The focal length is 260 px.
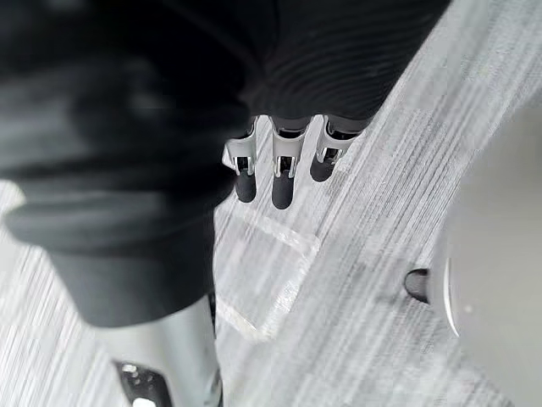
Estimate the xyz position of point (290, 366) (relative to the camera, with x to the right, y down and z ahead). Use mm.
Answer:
(60, 351, 583)

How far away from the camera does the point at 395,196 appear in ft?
1.73

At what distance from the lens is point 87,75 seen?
1.53 inches

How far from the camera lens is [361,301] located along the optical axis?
52.9cm

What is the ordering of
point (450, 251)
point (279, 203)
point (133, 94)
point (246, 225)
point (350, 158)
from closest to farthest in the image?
point (133, 94) < point (279, 203) < point (450, 251) < point (350, 158) < point (246, 225)

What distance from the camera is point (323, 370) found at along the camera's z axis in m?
0.55

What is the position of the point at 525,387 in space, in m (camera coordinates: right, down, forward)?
(0.202, 0.135, 0.188)

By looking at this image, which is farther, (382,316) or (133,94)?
(382,316)

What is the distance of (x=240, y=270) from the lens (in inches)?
27.48

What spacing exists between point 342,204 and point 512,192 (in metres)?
0.40

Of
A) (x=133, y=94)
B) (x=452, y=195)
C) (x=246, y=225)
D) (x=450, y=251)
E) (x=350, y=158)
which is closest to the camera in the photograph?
(x=133, y=94)

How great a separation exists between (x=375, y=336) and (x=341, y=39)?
572mm

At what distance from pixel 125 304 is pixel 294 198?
1.987ft

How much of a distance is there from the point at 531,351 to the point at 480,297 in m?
0.05

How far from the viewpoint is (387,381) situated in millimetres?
484

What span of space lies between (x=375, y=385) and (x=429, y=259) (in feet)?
0.86

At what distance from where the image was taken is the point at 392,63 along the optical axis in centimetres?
6.2

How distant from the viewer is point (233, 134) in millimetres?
61

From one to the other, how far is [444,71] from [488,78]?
0.08 meters

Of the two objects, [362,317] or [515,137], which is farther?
[362,317]

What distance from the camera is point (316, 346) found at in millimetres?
560

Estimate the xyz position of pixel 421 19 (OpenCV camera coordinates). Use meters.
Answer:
(0.032, -0.039, 0.052)
